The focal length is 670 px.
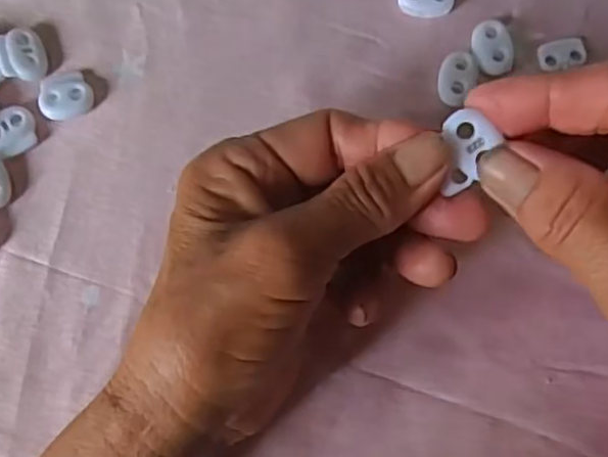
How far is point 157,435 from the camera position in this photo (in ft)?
0.629

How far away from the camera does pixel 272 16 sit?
11.71 inches

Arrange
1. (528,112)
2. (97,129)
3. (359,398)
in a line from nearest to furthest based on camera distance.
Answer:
(528,112)
(359,398)
(97,129)

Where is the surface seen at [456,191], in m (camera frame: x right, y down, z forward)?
(0.047, -0.010, 0.215)

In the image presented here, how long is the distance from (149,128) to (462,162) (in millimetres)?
136

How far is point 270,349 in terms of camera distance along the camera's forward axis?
195 mm

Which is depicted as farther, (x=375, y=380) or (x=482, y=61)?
(x=482, y=61)

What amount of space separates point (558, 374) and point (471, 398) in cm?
3.5

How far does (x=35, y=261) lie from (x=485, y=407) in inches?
7.43

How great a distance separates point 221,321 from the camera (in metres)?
0.186

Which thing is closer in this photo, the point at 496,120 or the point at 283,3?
the point at 496,120

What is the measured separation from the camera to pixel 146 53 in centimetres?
29.5

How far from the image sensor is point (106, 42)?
0.972 ft

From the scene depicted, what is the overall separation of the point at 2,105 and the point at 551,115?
0.214m

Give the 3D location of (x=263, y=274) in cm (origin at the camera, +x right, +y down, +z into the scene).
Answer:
(-1.2, 1.3, 18.8)

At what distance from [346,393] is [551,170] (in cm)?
11.4

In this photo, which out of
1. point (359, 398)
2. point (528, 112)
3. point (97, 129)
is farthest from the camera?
point (97, 129)

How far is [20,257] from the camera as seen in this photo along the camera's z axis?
0.270 metres

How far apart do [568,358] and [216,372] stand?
14.7 centimetres

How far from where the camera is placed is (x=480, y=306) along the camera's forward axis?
264 mm

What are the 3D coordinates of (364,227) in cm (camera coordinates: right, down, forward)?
(1.8, 0.1, 20.2)

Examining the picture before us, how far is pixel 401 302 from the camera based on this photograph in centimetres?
26.4

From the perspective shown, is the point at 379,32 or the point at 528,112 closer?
the point at 528,112
